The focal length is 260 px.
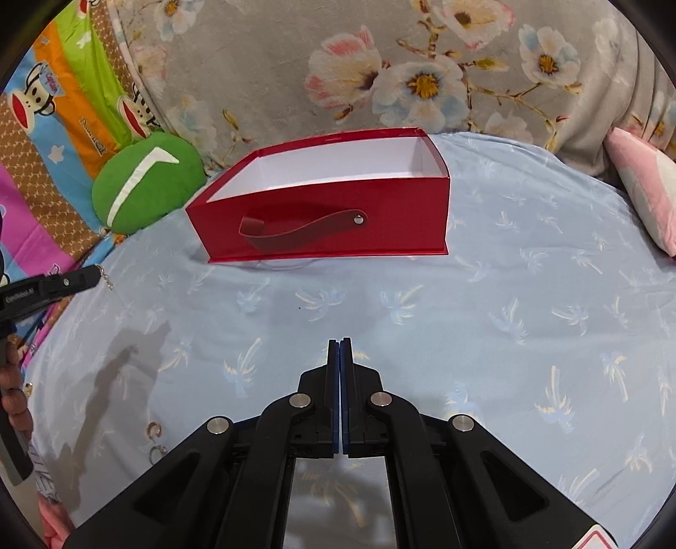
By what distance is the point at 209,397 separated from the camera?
0.194 meters

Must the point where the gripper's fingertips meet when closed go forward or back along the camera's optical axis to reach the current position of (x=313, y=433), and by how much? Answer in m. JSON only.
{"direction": "back", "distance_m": 0.062}

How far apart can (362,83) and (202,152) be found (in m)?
0.499

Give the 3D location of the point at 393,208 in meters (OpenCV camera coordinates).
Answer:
(0.055, -0.077, 0.257)

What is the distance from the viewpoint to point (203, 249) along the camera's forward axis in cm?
38.6

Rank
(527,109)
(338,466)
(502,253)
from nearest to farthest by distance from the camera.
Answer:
(338,466)
(502,253)
(527,109)

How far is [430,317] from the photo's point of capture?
0.221 meters

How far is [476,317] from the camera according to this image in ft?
0.692

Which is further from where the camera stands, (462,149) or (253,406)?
(462,149)

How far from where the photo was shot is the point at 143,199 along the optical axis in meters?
0.538

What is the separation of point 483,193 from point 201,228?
44.0cm

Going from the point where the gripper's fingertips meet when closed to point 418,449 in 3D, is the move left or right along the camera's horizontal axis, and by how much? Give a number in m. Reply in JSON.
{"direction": "right", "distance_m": 0.019}

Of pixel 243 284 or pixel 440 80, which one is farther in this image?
pixel 440 80

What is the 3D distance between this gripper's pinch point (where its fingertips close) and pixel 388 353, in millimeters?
86

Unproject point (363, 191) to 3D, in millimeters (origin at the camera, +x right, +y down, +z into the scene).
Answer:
(24, -92, 248)

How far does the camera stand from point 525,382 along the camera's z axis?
0.155m

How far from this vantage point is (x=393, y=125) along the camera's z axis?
521mm

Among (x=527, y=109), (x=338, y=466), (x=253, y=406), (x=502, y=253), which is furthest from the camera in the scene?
(x=527, y=109)

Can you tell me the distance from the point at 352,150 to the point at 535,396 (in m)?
0.461

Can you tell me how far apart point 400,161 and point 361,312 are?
0.335 metres

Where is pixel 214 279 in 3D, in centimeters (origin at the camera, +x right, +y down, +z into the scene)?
(-16.5, -0.5, 31.8)

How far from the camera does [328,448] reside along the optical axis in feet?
0.210

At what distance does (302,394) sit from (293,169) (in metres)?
0.489

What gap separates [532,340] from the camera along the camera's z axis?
0.588 feet

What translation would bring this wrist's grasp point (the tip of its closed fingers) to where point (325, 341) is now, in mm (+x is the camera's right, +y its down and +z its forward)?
(-13, 13, 93)

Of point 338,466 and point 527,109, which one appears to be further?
point 527,109

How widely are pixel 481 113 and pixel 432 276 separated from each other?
479 millimetres
